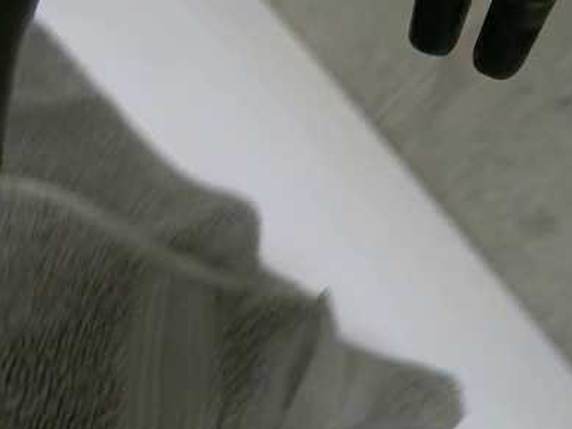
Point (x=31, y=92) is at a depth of 12 inches.
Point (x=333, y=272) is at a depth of 19 inches.
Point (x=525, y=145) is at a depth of 24 inches.
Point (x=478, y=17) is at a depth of 24 inches.
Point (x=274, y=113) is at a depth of 22 inches.
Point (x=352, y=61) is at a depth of 28 inches.
